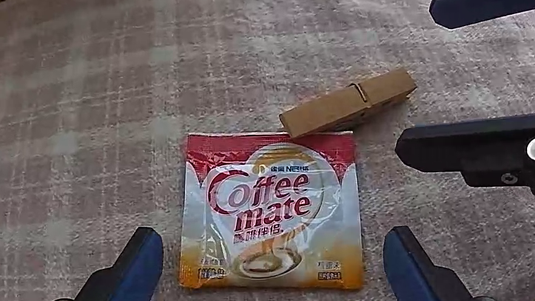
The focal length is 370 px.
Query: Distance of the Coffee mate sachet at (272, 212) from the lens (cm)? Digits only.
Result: 12.8
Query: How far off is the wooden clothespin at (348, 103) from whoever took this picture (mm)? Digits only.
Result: 140
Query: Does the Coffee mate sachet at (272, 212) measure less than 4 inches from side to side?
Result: Yes
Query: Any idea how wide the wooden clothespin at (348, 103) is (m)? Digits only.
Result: 0.015
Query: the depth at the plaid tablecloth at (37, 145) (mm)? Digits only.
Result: 144
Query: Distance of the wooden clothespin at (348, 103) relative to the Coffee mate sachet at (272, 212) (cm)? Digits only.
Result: 5.0
